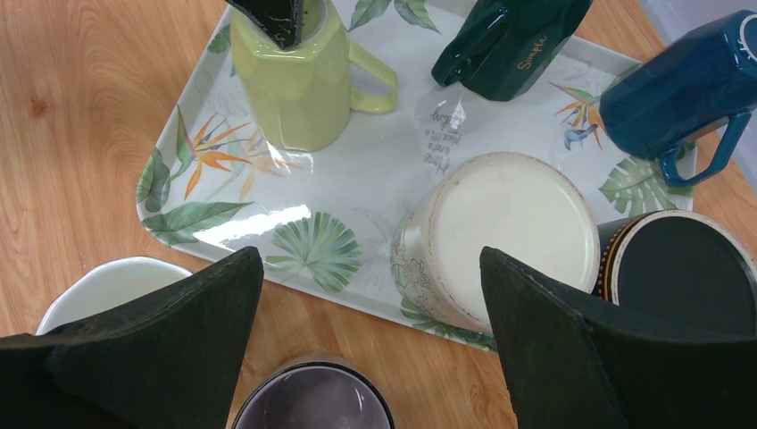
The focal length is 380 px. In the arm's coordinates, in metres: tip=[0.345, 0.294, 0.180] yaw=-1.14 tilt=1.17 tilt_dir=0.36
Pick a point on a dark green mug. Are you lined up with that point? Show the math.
Dark green mug: at (513, 35)
Where the gripper would land if it went straight down: (335, 290)
Gap right in the picture ≈ 0.122 m
Gap up in the picture ≈ 0.182 m
Picture right, in the arm's axes = (cos(yaw), sin(yaw)) = (cos(-1.14), sin(-1.14)) = (0.418, -0.909)
Picture up, in the arm's axes = (-sin(yaw), cos(yaw)) = (0.909, 0.418)
Move = gap right × picture right + gap up × picture up = 0.122 × (0.418, -0.909) + 0.182 × (0.909, 0.418) = (0.216, -0.035) m
New position = tip + move = (0.345, 0.294) + (0.216, -0.035) = (0.561, 0.259) m
Length of the move = √(0.216² + (-0.035)²) = 0.219 m
Lined up (within 0.02 m)? 0.219 ≥ 0.02, so no
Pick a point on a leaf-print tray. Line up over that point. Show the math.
Leaf-print tray: at (232, 194)
Where the gripper would land if it went straight down: (335, 290)
Gap right in the picture ≈ -0.083 m
Gap up in the picture ≈ 0.075 m
Picture right, in the arm's axes = (cos(yaw), sin(yaw)) = (cos(-1.14), sin(-1.14)) = (0.418, -0.909)
Picture up, in the arm's axes = (-sin(yaw), cos(yaw)) = (0.909, 0.418)
Move = gap right × picture right + gap up × picture up = -0.083 × (0.418, -0.909) + 0.075 × (0.909, 0.418) = (0.033, 0.107) m
New position = tip + move = (0.345, 0.294) + (0.033, 0.107) = (0.378, 0.401) m
Length of the move = √(0.033² + 0.107²) = 0.112 m
Lined up already (within 0.02 m)? 0.112 ≥ 0.02, so no
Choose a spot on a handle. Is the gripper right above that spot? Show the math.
Handle: at (736, 120)
Where the gripper would land if it went straight down: (335, 290)
Gap right in the picture ≈ 0.297 m
Gap up in the picture ≈ 0.125 m
Picture right, in the arm's axes = (cos(yaw), sin(yaw)) = (cos(-1.14), sin(-1.14)) = (0.418, -0.909)
Picture up, in the arm's axes = (-sin(yaw), cos(yaw)) = (0.909, 0.418)
Move = gap right × picture right + gap up × picture up = 0.297 × (0.418, -0.909) + 0.125 × (0.909, 0.418) = (0.238, -0.218) m
New position = tip + move = (0.345, 0.294) + (0.238, -0.218) = (0.583, 0.076) m
Length of the move = √(0.238² + (-0.218)²) = 0.323 m
Lined up (within 0.02 m)? 0.323 ≥ 0.02, so no
